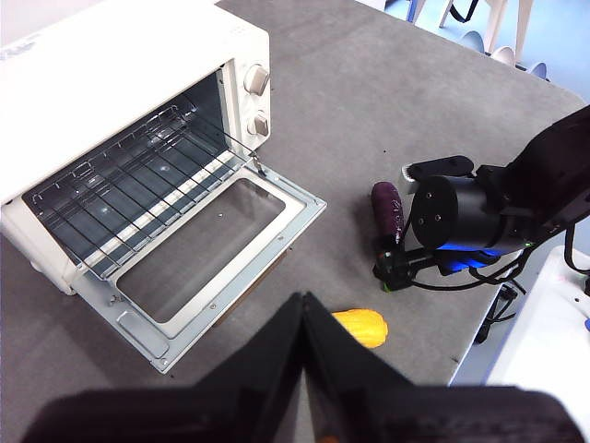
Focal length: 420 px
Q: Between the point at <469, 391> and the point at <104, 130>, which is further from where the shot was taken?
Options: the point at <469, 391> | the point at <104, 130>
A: the point at <104, 130>
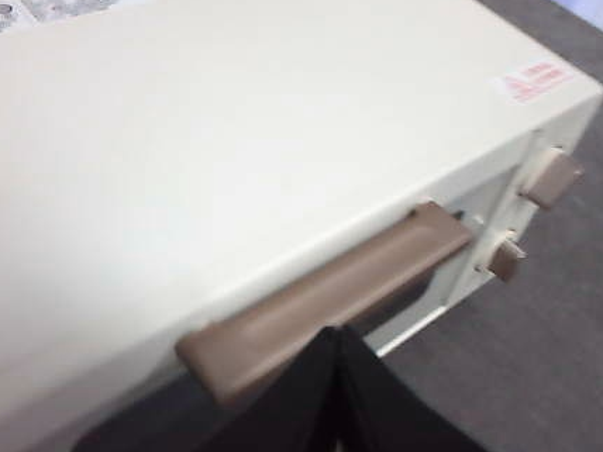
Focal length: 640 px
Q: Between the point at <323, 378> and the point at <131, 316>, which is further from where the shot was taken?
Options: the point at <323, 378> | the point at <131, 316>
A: the point at <131, 316>
